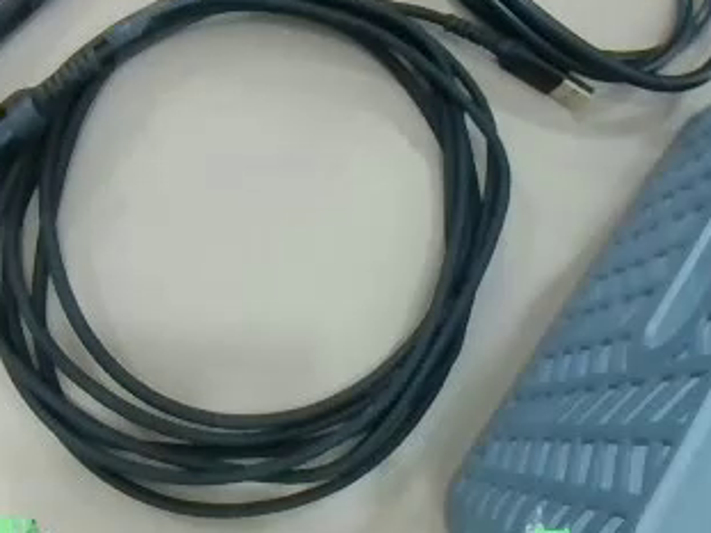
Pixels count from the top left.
As for the spot at [648, 165] and the spot at [172, 131], the farther away is the spot at [648, 165].
As for the spot at [478, 527] and the spot at [403, 131], the farther away is the spot at [403, 131].
The spot at [158, 126] is at a depth of 26 cm.
